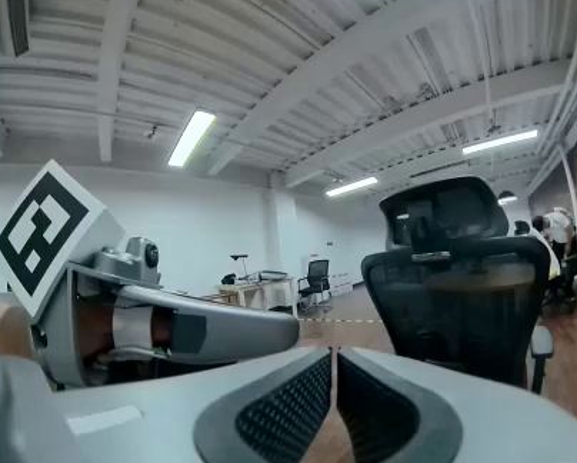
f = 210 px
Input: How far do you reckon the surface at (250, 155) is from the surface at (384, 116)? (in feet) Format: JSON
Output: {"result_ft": 8.2}
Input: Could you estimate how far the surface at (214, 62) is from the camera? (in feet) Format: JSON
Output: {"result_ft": 6.4}
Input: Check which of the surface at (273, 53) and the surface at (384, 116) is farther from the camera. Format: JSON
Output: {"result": "surface at (384, 116)"}
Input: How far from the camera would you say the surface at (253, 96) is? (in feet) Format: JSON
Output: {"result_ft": 8.3}
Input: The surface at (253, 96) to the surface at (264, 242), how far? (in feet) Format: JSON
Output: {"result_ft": 9.3}
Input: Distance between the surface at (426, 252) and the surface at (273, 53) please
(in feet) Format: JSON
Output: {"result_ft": 8.0}
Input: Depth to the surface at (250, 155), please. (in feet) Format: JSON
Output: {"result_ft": 13.4}
